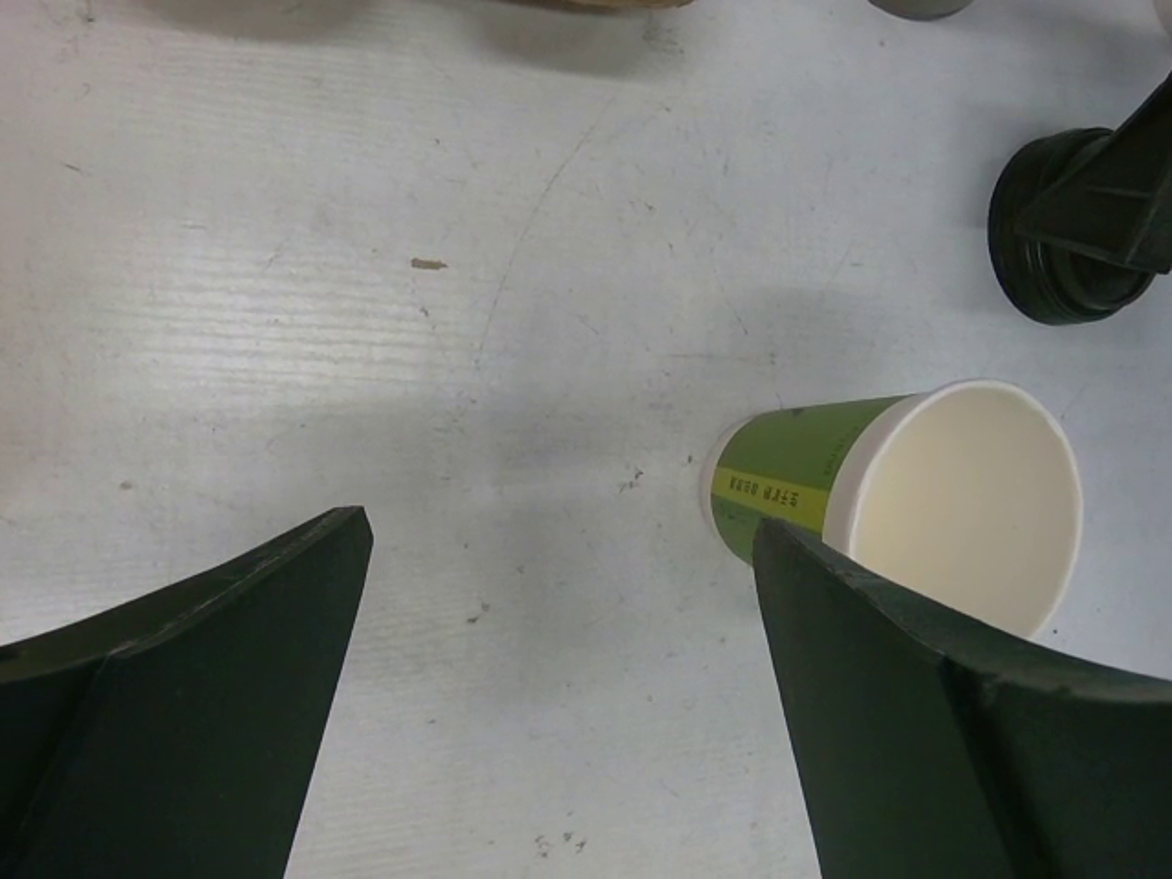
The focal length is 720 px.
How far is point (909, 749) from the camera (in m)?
0.08
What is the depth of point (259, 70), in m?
0.23
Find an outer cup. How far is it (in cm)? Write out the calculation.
Position in the image: (949, 489)
Opposite edges: (729, 432), (1080, 528)
Span in the image = sqrt((1080 - 729)^2 + (528 - 432)^2) = 364 px
Actual span ≈ 12.1 cm
Distance = focal length * actual span / span in the image = 720 * 12.1 / 364 = 23.9 cm
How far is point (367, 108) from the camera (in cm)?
24.7
